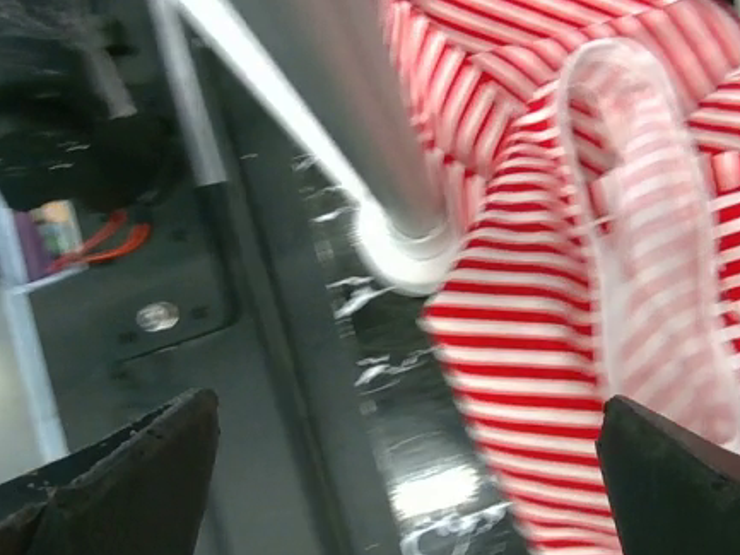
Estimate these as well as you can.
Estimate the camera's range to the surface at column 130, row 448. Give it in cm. The camera is 11.2 cm from the surface at column 130, row 448.
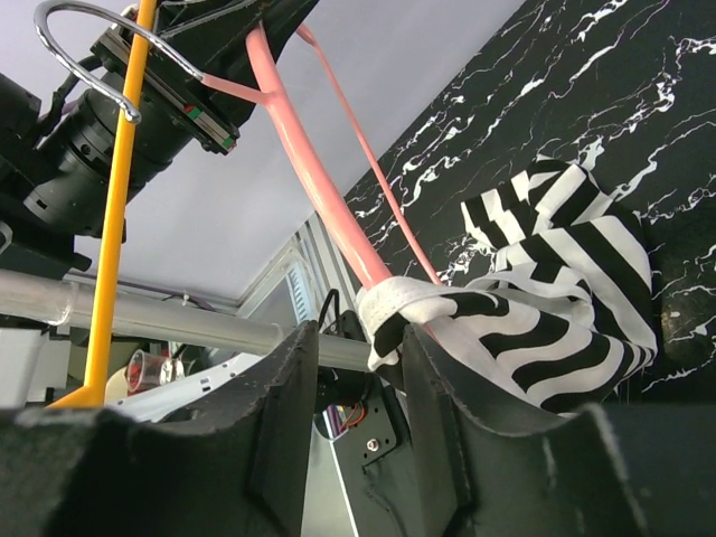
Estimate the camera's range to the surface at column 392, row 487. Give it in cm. The camera is 50.7 cm from the surface at column 392, row 487.
